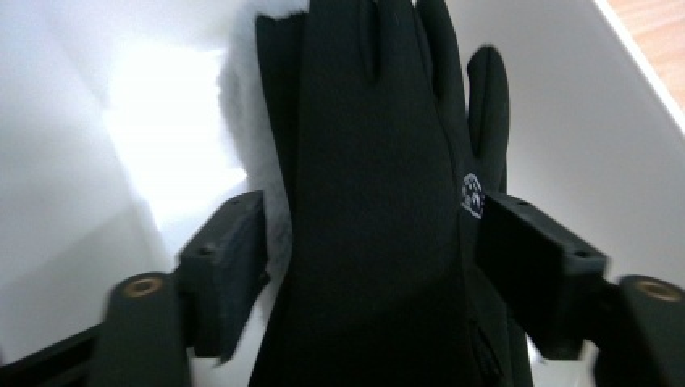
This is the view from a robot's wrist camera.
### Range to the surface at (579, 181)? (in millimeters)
The camera is 218 millimeters from the surface at (579, 181).

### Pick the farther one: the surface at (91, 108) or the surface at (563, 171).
The surface at (563, 171) is further away.

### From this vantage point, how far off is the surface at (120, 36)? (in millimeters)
186 millimeters from the camera.

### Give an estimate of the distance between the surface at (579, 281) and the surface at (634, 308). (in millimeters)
Approximately 10 millimeters.

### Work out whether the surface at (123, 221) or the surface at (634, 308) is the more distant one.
That would be the surface at (123, 221).

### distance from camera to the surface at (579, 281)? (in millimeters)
Looks like 70 millimeters.

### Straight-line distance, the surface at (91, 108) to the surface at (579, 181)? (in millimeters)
Best guess: 286 millimeters.

